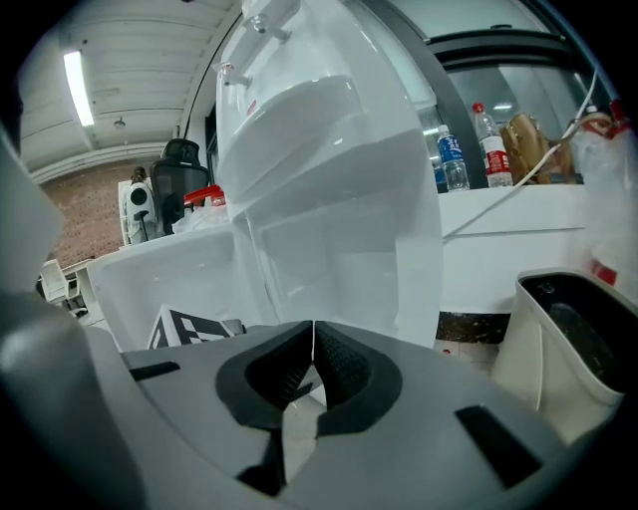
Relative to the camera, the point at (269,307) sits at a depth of 11.8 inches.
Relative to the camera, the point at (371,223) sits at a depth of 11.4 inches.
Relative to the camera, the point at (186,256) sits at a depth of 8.4 inches.
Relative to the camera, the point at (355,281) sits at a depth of 13.9 inches.
